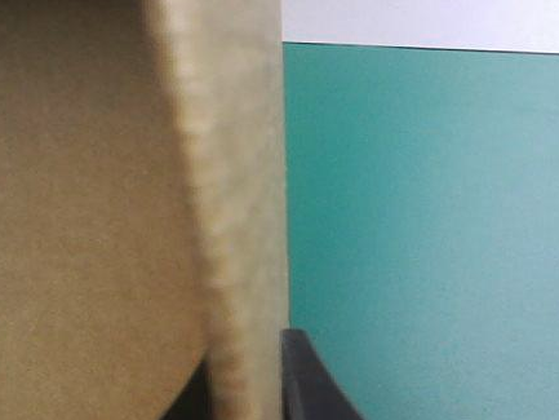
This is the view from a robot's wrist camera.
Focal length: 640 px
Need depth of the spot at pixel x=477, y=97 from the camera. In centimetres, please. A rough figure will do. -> About 49 cm
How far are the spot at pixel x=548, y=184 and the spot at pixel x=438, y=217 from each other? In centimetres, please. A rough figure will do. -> About 7 cm
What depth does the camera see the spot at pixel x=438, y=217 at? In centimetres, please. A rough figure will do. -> About 45 cm
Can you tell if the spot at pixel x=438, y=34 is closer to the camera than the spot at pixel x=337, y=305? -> No
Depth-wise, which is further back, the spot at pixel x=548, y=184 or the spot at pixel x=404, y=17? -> The spot at pixel x=404, y=17
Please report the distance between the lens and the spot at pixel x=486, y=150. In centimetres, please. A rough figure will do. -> About 47 cm
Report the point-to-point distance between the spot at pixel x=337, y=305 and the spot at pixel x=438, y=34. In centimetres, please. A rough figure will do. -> About 25 cm
